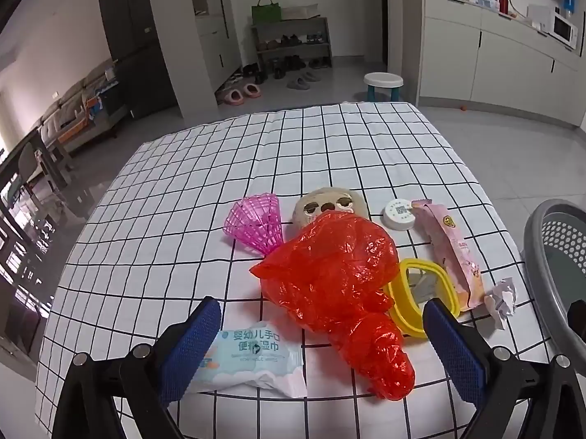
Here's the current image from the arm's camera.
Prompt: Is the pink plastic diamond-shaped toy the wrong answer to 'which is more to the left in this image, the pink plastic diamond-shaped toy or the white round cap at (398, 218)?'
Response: No.

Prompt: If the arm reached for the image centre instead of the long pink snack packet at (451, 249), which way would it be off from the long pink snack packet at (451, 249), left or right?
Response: Left.

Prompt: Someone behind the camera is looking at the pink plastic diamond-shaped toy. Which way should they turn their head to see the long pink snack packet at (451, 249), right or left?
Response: Right.

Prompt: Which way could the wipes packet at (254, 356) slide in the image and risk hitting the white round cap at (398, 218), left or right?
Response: Right.

